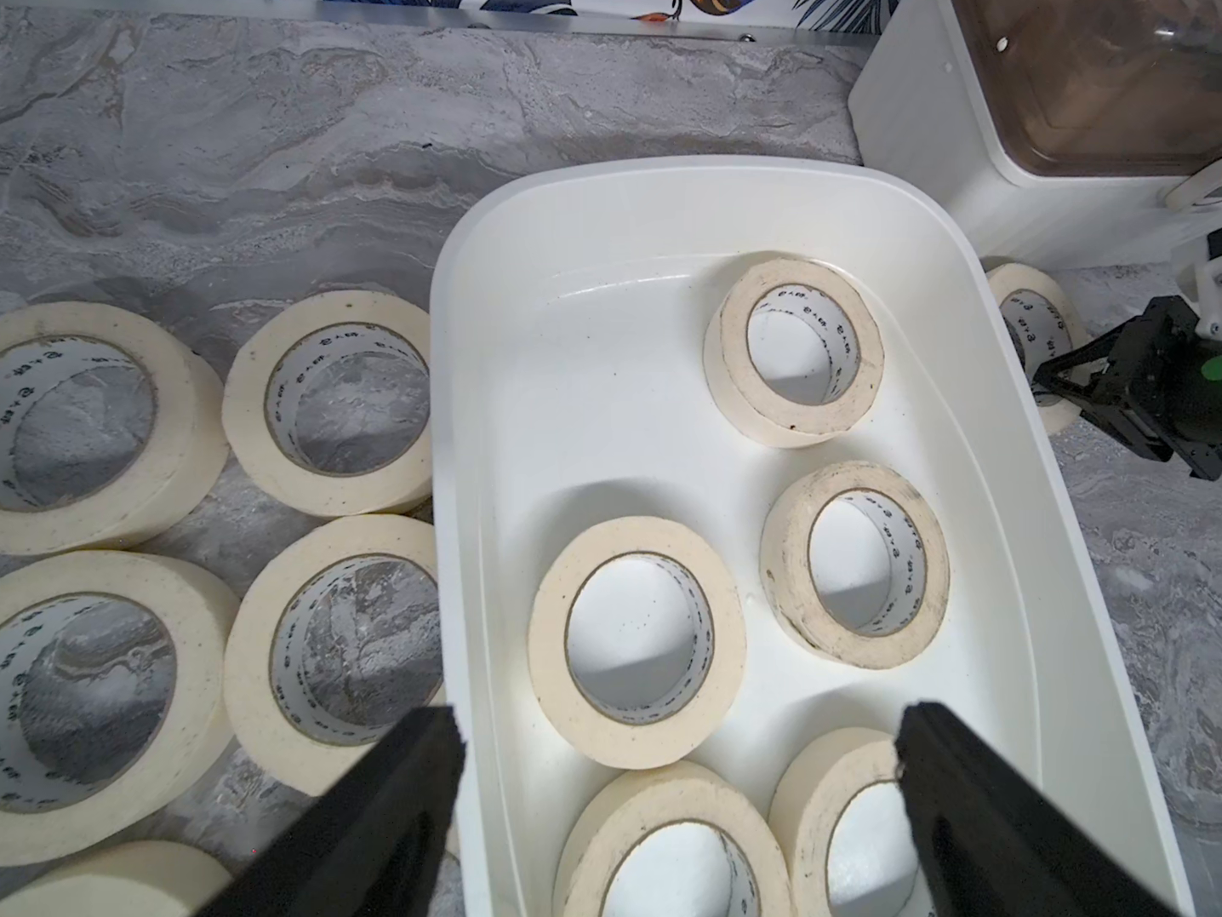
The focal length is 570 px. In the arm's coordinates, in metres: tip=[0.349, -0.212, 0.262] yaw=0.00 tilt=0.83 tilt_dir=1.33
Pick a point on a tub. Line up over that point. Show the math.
Tub: at (636, 636)
Where the gripper would land: (576, 663)
Gap right in the image ≈ 0.037 m
Gap up in the image ≈ 0.012 m
Image right, in the arm's axes = (cos(yaw), sin(yaw)) = (cos(0.00), sin(0.00)) = (1.000, 0.000)
Image up, in the arm's axes = (-sin(yaw), cos(yaw)) = (0.000, 1.000)
Move = gap right × image right + gap up × image up = 0.037 × (1.000, 0.000) + 0.012 × (0.000, 1.000) = (0.037, 0.012) m
Target = tip + move = (0.349, -0.212) + (0.037, 0.012) = (0.386, -0.200) m
Length of the move = √(0.037² + 0.012²) = 0.039 m
Lined up before the move (within 0.02 m)? 0.039 ≥ 0.02, so no
